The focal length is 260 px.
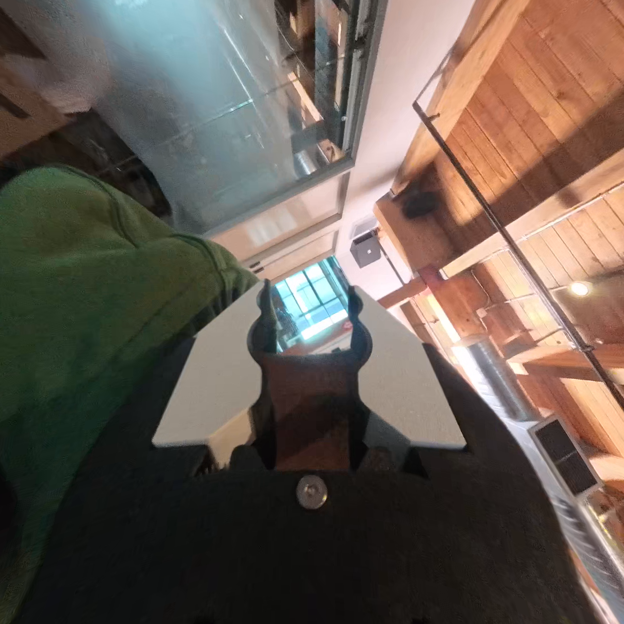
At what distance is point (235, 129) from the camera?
164.4 centimetres

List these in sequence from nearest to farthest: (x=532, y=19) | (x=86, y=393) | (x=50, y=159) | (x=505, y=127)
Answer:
1. (x=86, y=393)
2. (x=50, y=159)
3. (x=532, y=19)
4. (x=505, y=127)

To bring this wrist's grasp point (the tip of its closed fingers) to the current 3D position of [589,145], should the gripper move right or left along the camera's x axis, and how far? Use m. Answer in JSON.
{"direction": "right", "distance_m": 1.750}

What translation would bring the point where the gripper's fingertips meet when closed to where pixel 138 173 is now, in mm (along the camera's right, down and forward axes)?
(-1118, -881, 1541)

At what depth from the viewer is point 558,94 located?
1.67 metres

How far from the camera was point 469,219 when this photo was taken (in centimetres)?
284.3

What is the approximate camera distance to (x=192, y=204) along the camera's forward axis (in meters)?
2.07

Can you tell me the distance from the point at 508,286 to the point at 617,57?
1856 mm

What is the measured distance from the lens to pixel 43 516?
8.7cm

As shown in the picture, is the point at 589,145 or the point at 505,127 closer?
the point at 589,145

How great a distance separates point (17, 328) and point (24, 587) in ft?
0.28

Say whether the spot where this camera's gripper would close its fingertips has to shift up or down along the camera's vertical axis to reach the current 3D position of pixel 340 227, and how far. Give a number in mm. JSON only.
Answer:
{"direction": "up", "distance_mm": 1156}

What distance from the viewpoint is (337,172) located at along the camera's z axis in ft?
7.86

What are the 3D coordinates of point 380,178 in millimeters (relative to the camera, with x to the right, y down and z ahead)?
(765, -1488, 2912)

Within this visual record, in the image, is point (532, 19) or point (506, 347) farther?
point (506, 347)

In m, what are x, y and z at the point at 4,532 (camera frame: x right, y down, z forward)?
(-0.098, 0.070, 0.083)

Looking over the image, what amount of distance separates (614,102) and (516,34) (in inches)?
30.67

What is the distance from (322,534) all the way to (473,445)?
0.04 meters

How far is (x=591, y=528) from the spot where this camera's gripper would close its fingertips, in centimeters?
368.7

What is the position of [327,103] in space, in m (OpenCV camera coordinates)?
(0.105, -1.425, 1.789)

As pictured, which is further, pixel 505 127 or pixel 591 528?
pixel 591 528

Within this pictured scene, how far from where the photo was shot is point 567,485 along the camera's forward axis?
220.1cm

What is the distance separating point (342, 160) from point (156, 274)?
2.71m

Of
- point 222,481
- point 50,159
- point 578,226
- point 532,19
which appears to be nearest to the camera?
point 222,481

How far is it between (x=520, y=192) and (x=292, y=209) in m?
2.05

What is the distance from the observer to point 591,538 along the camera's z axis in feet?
7.41

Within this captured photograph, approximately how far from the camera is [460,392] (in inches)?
3.01
